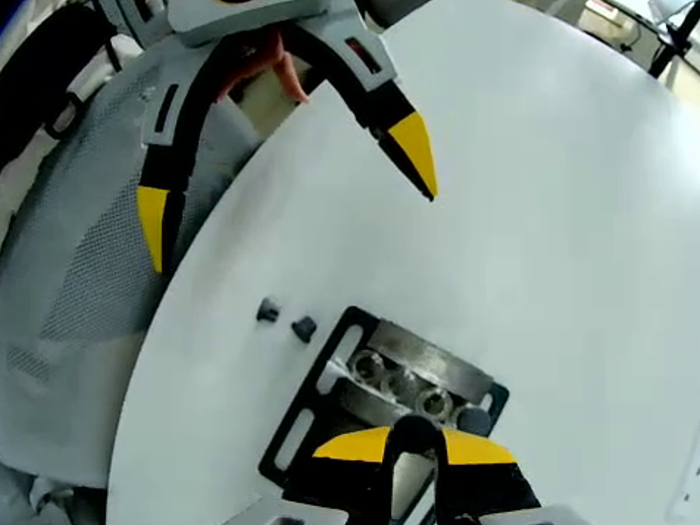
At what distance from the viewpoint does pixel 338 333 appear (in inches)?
8.83

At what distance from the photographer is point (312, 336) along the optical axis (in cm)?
22.9

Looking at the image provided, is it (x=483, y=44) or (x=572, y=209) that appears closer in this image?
(x=572, y=209)

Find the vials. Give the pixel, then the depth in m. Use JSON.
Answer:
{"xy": [369, 366], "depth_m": 0.174}

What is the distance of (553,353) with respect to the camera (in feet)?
0.655

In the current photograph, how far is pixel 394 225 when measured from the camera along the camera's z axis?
251mm

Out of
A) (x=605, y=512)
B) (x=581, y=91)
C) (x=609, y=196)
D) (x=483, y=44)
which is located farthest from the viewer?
(x=483, y=44)

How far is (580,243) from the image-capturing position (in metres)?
0.226

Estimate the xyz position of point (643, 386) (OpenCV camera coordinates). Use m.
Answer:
(0.261, 0.112, 0.172)

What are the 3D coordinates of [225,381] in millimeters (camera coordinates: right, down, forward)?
(-104, 93, 226)

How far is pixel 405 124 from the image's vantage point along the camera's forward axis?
15.0 cm

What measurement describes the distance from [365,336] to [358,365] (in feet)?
0.160

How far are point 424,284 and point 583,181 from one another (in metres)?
0.206

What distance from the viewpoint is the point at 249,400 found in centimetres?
21.9

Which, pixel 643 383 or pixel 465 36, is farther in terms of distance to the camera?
pixel 465 36

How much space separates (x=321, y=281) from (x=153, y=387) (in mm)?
190

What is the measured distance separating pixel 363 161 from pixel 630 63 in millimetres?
597

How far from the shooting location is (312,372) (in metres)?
0.218
